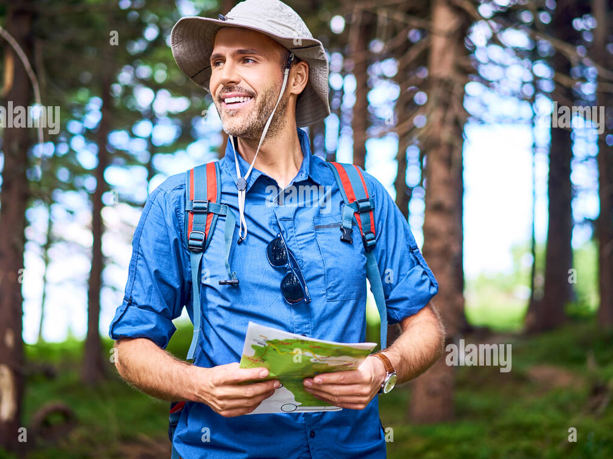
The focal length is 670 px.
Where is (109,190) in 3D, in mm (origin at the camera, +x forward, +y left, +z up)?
(18552, 5518, 1102)

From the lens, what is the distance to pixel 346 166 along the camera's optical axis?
311 cm

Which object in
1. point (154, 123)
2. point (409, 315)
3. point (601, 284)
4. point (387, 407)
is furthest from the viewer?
point (154, 123)

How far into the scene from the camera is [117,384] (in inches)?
723

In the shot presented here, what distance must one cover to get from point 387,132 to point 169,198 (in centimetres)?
750

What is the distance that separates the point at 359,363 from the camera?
7.85ft

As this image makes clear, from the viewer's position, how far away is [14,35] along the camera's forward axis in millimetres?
10529

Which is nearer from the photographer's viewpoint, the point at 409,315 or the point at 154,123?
the point at 409,315

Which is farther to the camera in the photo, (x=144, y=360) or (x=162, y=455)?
(x=162, y=455)

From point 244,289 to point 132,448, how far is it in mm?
10496

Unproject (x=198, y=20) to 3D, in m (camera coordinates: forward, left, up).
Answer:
(3.13, 0.51, 0.99)

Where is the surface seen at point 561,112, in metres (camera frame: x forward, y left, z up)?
(13.97, -5.33, 2.44)

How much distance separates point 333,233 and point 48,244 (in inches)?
925

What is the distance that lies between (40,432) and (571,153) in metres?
17.2

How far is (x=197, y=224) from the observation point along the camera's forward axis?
270 cm

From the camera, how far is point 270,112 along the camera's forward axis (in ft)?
10.1

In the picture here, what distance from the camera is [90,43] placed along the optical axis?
1417 cm

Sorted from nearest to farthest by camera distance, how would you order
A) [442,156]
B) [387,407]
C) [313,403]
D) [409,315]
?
1. [313,403]
2. [409,315]
3. [442,156]
4. [387,407]

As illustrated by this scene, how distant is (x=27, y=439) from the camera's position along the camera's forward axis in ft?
36.2

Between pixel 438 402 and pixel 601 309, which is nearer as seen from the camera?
pixel 438 402

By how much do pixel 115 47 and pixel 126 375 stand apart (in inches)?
619

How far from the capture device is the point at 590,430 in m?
9.94

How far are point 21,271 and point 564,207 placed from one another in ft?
52.8
